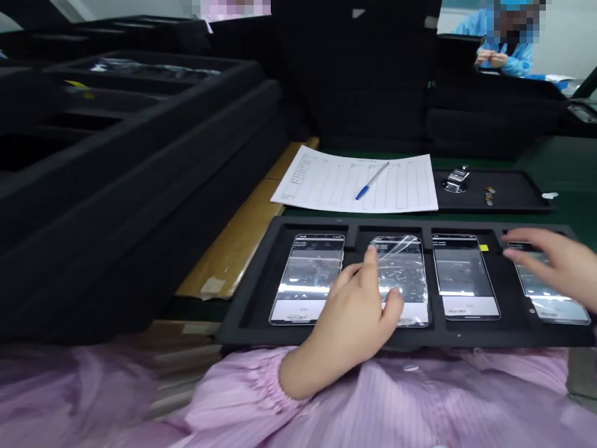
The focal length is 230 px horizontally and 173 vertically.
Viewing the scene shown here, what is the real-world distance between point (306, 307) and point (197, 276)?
163mm

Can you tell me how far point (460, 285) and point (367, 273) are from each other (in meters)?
0.145

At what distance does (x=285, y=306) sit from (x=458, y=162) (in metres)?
0.556

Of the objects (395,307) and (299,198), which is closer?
(395,307)

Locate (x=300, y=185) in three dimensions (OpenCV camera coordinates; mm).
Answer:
(6, -96, 460)

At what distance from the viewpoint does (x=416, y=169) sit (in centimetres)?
42.7

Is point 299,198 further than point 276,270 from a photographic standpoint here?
Yes

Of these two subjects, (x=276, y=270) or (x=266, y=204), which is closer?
(x=276, y=270)

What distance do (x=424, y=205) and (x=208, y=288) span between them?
35.4cm

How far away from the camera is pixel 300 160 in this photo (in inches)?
19.82

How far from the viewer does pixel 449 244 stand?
0.295 m

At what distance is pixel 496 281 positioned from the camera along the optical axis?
24.2cm

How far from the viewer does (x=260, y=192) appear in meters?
0.459

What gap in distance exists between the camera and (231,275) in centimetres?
36.7

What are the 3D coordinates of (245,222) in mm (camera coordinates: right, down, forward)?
(-78, -4, 431)

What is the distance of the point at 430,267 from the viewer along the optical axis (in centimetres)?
28.4

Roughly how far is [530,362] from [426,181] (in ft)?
1.578

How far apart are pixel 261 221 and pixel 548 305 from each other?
0.457m

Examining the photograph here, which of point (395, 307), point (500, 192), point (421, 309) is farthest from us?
point (500, 192)

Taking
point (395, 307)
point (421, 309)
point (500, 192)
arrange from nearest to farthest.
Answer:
point (395, 307), point (421, 309), point (500, 192)

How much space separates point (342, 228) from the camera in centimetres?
36.3

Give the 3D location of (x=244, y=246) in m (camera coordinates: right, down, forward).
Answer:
(-0.073, 0.045, 0.399)

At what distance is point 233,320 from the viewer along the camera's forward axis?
1.010 ft
